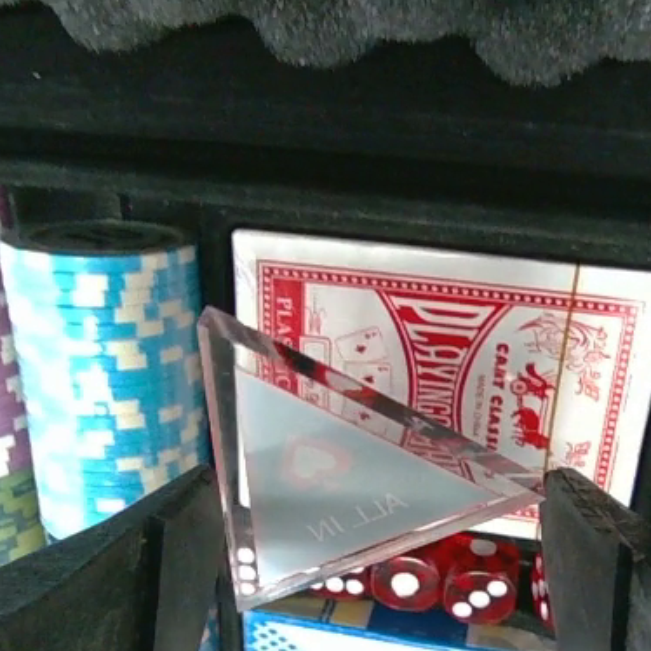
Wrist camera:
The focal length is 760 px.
Please check if the red dice @ (481, 582)'s width goes beyond 3cm. Reply YES or NO.
NO

How far from the camera would you say the red dice @ (481, 582) is? Answer in cm.
17.8

